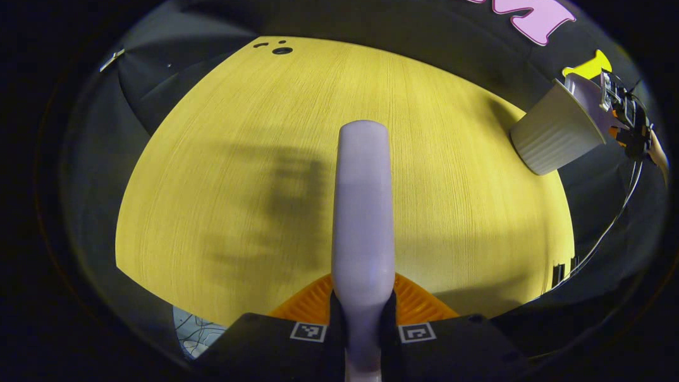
How far are the pale lilac plastic broom handle at x=363, y=204 and the yellow wooden desktop at x=222, y=141 from each other?
A. 237 millimetres B. 816 millimetres C. 440 millimetres D. 1513 millimetres
A
How far off is the pale lilac plastic broom handle at x=363, y=204 from whoever took this picture?
A. 233 millimetres B. 112 millimetres
B
Which of these is closer to the viewer: the spot at x=318, y=316 or the spot at x=474, y=289?
A. the spot at x=318, y=316 B. the spot at x=474, y=289
A
Identify whichever of the spot at x=425, y=111 and the yellow wooden desktop at x=222, y=141 lies farther from the camera.
A. the spot at x=425, y=111 B. the yellow wooden desktop at x=222, y=141
A
distance from camera to the spot at x=476, y=289?
A. 46 millimetres B. 205 millimetres C. 124 millimetres D. 75 millimetres
B
In three-dimensional space, how far apart are the spot at x=476, y=289 and the spot at x=404, y=222?
A. 487 millimetres B. 163 millimetres C. 235 millimetres D. 338 millimetres
B
What distance separates the spot at x=404, y=222 from the camera?
A. 83 millimetres B. 233 millimetres C. 139 millimetres
B
What's the distance from my viewpoint to the spot at x=507, y=281?
A. 63 millimetres B. 385 millimetres C. 115 millimetres D. 211 millimetres
D
